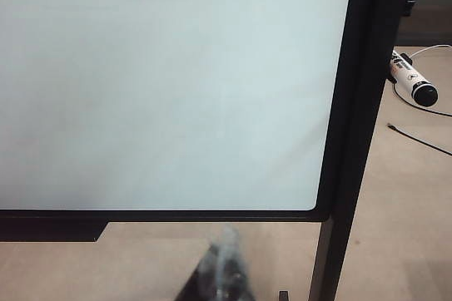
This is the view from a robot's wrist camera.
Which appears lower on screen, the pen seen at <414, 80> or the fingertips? The fingertips.
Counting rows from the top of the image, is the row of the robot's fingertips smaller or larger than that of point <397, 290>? Smaller.
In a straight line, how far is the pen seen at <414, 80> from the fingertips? Approx. 211 millimeters.
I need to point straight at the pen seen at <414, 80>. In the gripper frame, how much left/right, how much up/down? Right: 114 millimeters, then down: 42 millimeters.
